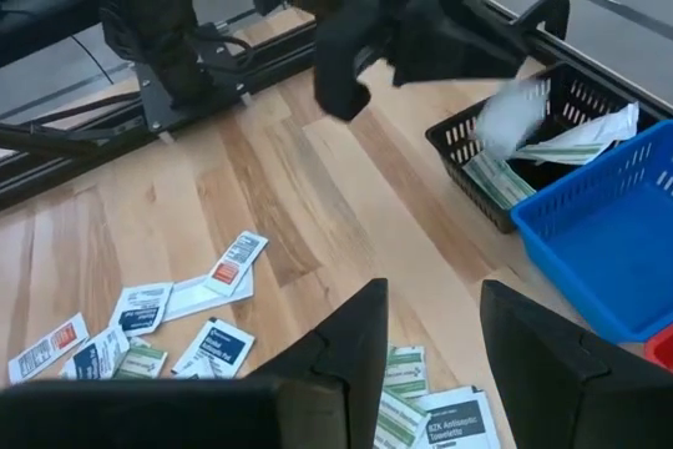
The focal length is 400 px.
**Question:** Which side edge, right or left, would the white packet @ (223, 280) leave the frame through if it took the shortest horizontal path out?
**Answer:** left

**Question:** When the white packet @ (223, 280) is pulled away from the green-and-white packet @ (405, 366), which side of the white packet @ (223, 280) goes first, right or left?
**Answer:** left

